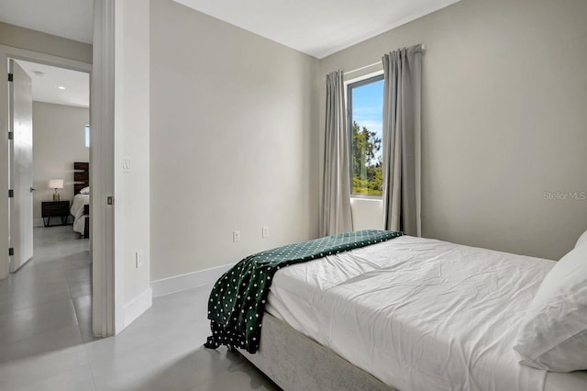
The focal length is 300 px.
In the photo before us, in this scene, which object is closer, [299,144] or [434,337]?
[434,337]

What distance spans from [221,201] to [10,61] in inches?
113

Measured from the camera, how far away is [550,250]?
90.7 inches

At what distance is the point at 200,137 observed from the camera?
3.00 m

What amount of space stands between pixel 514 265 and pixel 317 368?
4.17 feet

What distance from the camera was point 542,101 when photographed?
7.55ft

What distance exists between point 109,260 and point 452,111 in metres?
3.12

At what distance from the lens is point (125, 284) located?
2.27 meters

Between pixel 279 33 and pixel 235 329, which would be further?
pixel 279 33

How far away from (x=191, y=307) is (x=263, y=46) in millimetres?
2898

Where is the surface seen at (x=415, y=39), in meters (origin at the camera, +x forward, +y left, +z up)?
(3.04, -1.25, 1.58)

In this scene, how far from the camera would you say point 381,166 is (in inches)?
139

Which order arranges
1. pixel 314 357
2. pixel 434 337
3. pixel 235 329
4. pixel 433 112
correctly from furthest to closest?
pixel 433 112 → pixel 235 329 → pixel 314 357 → pixel 434 337

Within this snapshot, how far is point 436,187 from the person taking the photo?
295 centimetres

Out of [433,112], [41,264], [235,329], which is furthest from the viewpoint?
[41,264]

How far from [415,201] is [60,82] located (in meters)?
6.08

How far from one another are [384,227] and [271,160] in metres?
1.53

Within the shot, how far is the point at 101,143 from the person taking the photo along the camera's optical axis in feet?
6.73

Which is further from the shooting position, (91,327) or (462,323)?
(91,327)

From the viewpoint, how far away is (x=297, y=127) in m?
3.91

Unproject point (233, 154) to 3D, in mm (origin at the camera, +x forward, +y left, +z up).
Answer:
(3260, 657, 446)

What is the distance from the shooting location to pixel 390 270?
1.62m

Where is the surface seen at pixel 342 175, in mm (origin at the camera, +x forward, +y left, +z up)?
(3814, -627, 252)
